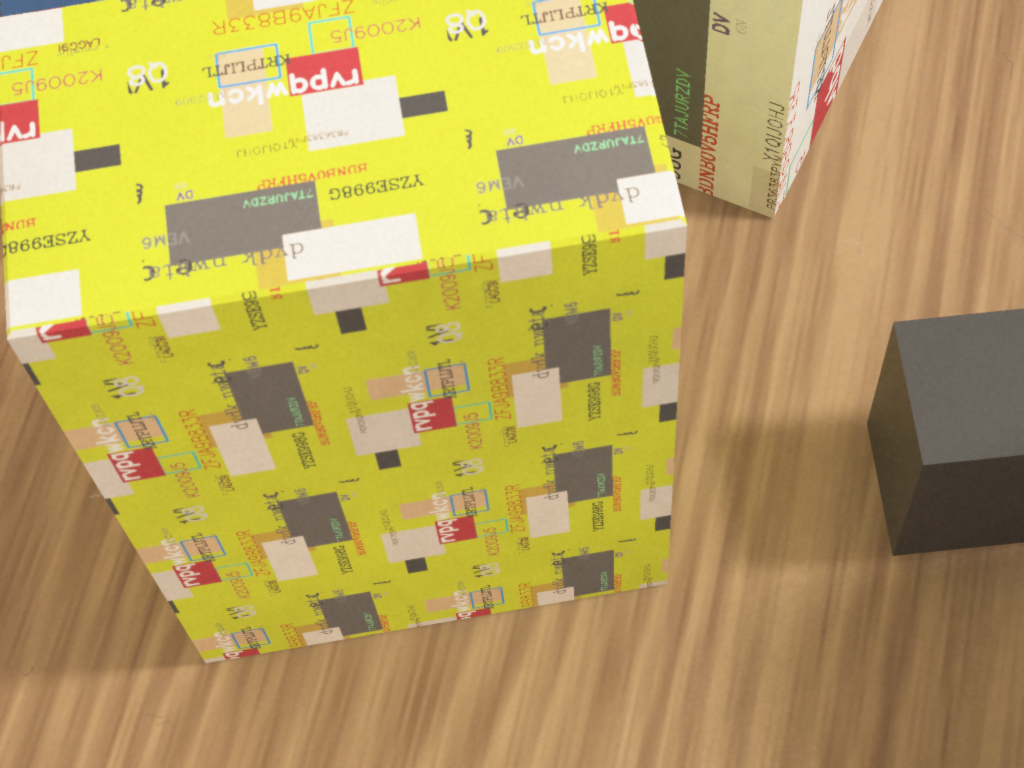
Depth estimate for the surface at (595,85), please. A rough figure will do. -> approximately 29 centimeters
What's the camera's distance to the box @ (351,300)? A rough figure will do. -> approximately 28 centimeters
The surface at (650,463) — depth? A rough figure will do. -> approximately 35 centimeters
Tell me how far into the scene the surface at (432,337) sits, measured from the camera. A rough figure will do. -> approximately 29 centimeters
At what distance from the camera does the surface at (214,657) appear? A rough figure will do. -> approximately 40 centimeters
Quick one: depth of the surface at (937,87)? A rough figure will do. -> approximately 46 centimeters
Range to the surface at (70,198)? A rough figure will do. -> approximately 28 centimeters
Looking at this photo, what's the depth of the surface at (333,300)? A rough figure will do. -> approximately 28 centimeters
